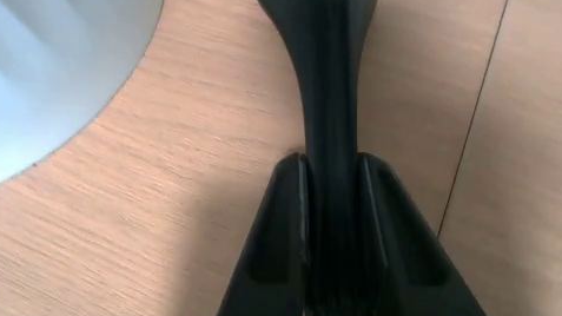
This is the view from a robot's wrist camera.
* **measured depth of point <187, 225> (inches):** 5.7
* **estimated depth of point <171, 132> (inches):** 6.2
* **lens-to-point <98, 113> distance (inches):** 6.3
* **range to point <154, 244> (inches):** 5.6
